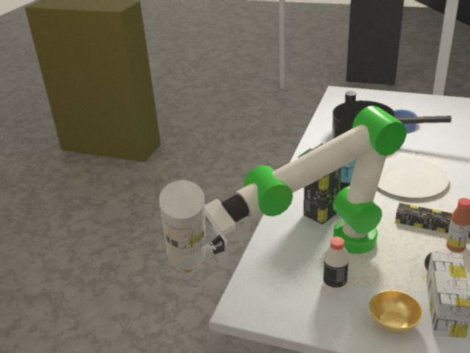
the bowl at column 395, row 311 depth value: 1.20 m.
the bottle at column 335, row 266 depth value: 1.22 m.
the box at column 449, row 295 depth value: 1.12 m.
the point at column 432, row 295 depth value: 1.18 m.
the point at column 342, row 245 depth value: 1.21 m.
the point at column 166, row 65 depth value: 4.52 m.
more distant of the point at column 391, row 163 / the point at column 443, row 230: The point at column 391, row 163.
